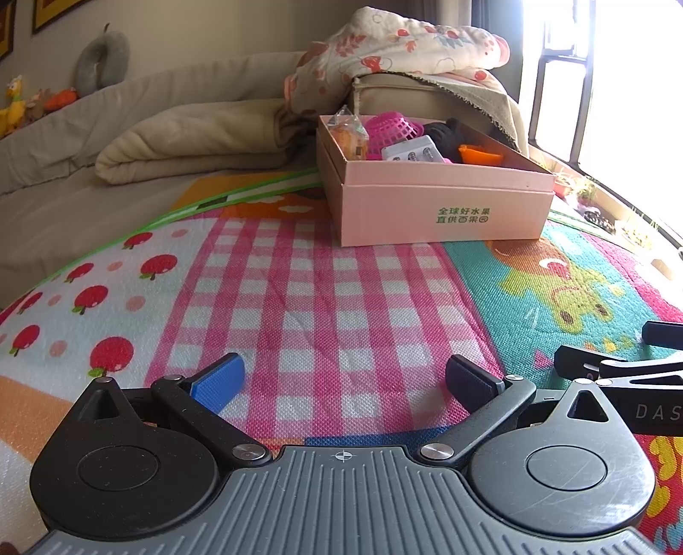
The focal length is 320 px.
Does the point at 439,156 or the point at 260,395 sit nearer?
the point at 260,395

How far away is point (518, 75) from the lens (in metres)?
0.77

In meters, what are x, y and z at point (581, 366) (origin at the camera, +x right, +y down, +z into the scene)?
(0.118, 0.041, 0.120)

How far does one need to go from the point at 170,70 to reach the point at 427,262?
109.9cm

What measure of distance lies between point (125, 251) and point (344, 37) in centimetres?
46.9

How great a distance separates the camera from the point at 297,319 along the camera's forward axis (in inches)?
7.21

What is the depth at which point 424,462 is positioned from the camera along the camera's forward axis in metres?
0.06

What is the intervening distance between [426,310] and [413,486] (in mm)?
149

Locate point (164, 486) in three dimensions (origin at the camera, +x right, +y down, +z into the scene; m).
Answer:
(-0.033, 0.038, 0.044)

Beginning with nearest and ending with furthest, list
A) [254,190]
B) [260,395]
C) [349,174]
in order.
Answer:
[260,395]
[349,174]
[254,190]

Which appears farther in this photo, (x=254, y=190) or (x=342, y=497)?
(x=254, y=190)

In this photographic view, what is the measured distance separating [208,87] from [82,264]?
2.815ft

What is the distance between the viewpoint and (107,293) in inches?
7.34

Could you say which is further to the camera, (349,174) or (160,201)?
(160,201)

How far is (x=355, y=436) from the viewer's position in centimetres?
12.7

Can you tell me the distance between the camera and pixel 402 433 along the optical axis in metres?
0.13

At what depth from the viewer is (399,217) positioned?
23.3cm

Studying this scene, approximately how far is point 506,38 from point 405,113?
706 mm

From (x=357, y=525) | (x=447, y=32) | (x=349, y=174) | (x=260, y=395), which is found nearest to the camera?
(x=357, y=525)

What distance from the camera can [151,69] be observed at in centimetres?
86.3

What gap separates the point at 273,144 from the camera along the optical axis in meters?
0.54

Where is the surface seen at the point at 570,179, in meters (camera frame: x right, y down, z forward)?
(1.786, -0.804, 1.928)

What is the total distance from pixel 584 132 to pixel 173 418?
9.925 ft
